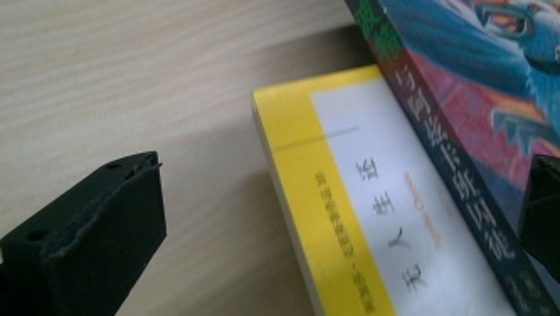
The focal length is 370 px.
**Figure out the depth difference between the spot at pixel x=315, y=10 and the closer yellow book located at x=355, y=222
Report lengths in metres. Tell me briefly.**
Estimated 0.097 m.

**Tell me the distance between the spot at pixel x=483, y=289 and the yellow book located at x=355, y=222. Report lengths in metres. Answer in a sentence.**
It's about 0.045 m.

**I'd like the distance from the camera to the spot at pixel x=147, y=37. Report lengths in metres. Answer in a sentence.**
The camera is 0.181 m from the spot at pixel x=147, y=37.

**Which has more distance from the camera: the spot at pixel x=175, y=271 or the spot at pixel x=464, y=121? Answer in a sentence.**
The spot at pixel x=175, y=271 is further.

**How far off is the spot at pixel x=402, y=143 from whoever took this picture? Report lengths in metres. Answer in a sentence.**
The camera is 0.126 m from the spot at pixel x=402, y=143.

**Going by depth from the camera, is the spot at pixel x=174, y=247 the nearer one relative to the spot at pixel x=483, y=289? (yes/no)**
No

